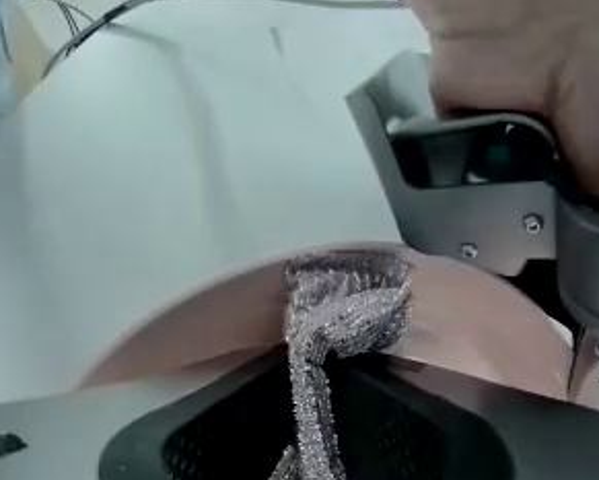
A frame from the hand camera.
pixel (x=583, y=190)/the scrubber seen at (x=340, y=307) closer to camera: pixel (x=583, y=190)
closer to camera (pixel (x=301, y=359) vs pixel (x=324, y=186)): pixel (x=301, y=359)
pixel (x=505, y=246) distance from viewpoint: 8.0 centimeters
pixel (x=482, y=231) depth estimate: 8.2 centimeters
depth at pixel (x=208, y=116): 15.8 centimeters
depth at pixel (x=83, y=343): 12.0 centimeters
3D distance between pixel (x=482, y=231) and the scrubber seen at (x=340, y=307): 5.4 centimeters
